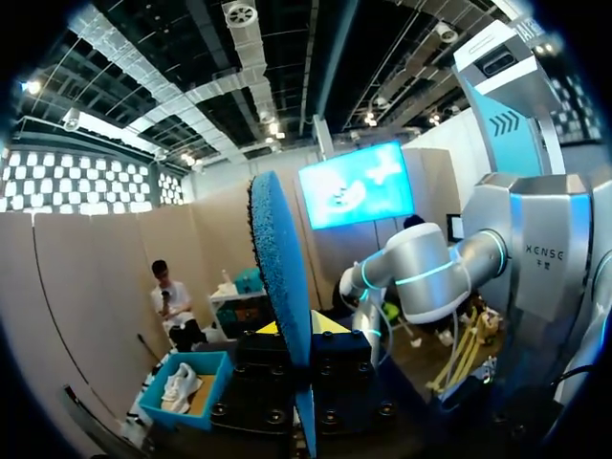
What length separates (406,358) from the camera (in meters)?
1.36

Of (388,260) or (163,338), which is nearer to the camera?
(388,260)

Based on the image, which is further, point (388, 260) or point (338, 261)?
point (338, 261)

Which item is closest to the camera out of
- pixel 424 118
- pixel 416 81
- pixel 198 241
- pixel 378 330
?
pixel 378 330

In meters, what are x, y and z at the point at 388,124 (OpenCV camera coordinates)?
(3.099, -4.031, 6.221)

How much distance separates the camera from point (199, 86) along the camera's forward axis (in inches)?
114.27

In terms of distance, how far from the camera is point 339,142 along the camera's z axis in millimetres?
6891

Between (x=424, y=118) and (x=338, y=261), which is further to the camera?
(x=424, y=118)

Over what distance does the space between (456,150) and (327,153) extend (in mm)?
4157

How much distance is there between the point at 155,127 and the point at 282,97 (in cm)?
379.9

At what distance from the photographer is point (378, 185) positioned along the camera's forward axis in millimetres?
1634

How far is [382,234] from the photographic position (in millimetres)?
2082

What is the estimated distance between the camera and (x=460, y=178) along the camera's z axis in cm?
221.7

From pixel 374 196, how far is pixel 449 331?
4.863ft

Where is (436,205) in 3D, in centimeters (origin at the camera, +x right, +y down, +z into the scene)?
(167.4, -36.8, 216.0)

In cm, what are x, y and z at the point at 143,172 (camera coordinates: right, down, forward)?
(-528.6, -202.4, 487.6)

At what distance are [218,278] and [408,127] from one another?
26.864ft

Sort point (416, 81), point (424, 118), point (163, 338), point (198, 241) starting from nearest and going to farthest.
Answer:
point (163, 338) < point (198, 241) < point (416, 81) < point (424, 118)

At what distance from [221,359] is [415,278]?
0.81 metres

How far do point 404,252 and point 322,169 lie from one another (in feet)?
5.48

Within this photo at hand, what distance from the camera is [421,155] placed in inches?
82.08

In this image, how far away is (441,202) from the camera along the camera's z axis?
2.19 meters

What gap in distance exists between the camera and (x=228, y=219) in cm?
247.3
